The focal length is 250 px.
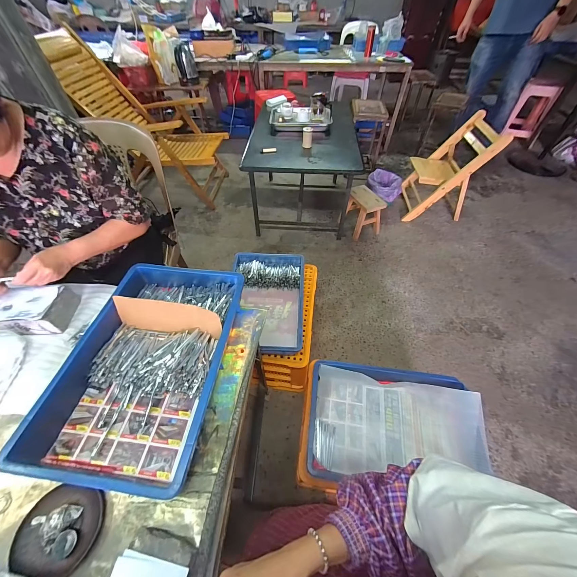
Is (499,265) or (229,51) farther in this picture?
(229,51)

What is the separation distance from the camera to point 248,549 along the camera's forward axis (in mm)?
430

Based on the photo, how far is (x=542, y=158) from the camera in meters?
1.79

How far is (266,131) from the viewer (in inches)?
53.94

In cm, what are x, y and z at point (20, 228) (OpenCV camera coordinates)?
(-66.2, -14.8, 62.6)

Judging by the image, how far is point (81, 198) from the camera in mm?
615

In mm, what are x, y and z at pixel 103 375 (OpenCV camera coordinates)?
(-376, 177, 515)

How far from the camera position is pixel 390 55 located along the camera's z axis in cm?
182.1

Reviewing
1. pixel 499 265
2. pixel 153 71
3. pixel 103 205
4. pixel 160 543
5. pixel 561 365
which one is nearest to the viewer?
pixel 160 543

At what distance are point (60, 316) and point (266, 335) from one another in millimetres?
542

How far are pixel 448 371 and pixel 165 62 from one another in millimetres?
2460

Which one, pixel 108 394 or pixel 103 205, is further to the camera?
pixel 103 205

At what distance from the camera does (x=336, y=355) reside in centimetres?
110.5

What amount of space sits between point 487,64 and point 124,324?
247.8 centimetres

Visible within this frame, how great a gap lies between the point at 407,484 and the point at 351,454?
1.280 ft

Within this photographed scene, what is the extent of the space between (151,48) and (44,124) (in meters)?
1.62

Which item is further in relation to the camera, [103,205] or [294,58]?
[294,58]

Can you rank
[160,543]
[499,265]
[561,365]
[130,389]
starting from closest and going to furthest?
1. [160,543]
2. [130,389]
3. [561,365]
4. [499,265]

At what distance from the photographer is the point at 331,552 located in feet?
0.97

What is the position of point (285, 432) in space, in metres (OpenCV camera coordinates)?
(-0.011, 0.534, 0.938)

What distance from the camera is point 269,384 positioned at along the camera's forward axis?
3.273 ft

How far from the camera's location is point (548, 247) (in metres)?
1.32

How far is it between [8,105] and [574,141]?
2865 millimetres
